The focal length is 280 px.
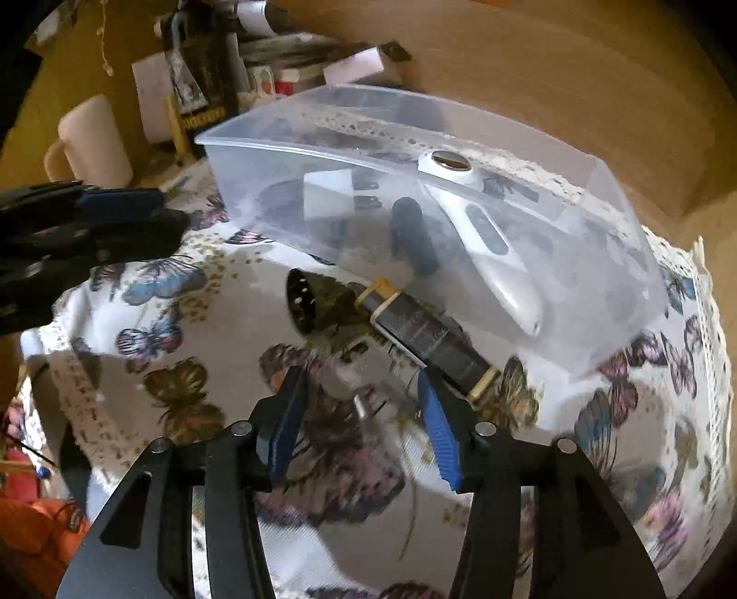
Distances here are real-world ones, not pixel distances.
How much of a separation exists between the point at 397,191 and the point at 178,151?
384mm

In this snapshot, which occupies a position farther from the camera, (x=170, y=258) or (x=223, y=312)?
(x=170, y=258)

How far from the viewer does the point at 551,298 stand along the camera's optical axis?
103 mm

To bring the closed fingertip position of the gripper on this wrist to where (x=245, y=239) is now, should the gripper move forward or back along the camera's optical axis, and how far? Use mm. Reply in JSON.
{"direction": "forward", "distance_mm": 51}

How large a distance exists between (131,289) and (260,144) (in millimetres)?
139

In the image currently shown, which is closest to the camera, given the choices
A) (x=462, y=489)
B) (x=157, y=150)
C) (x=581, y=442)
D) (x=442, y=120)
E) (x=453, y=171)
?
(x=462, y=489)

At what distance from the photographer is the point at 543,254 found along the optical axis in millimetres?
90

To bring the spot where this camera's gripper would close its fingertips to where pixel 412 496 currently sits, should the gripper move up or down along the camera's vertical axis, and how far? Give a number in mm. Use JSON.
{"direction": "down", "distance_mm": 41}

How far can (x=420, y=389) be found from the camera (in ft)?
0.372

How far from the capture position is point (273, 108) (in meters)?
0.168

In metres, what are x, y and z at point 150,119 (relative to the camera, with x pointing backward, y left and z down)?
(-0.268, 0.317, -0.280)

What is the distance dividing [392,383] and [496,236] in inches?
3.05

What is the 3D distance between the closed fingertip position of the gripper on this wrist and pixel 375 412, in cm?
1.6

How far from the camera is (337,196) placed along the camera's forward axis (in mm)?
123

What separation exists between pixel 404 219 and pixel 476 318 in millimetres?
64

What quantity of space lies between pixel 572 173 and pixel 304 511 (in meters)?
0.289

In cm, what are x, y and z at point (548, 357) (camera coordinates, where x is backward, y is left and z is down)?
(-13.0, -10.3, 2.9)

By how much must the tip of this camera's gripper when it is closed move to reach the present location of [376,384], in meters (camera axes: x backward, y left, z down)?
(0.004, -0.006, -0.001)

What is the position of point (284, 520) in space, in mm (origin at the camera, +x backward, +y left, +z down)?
(-87, 31, 86)

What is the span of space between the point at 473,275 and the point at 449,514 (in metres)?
0.104

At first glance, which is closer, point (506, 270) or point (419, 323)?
point (506, 270)

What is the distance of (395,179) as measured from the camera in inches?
3.97

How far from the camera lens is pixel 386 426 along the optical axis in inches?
4.48

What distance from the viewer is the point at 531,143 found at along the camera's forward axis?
17.4cm

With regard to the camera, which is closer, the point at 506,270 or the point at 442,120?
the point at 506,270

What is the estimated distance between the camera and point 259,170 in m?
0.131

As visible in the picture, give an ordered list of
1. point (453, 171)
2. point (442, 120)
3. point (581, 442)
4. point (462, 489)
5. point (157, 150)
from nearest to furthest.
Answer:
point (462, 489), point (581, 442), point (453, 171), point (442, 120), point (157, 150)
